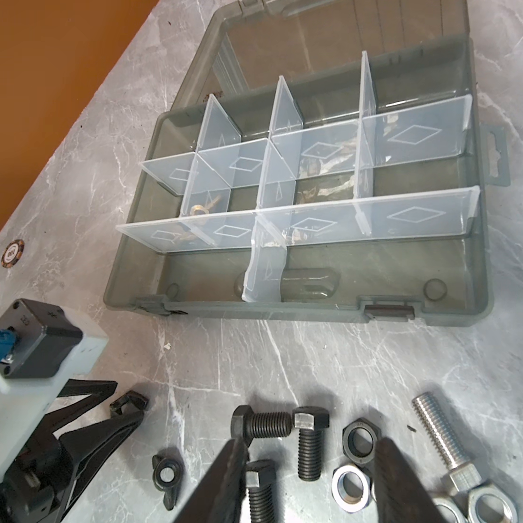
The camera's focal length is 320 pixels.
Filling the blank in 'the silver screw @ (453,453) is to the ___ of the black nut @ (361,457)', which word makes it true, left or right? right
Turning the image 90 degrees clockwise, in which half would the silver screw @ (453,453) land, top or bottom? bottom
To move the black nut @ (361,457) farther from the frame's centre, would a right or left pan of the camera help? left
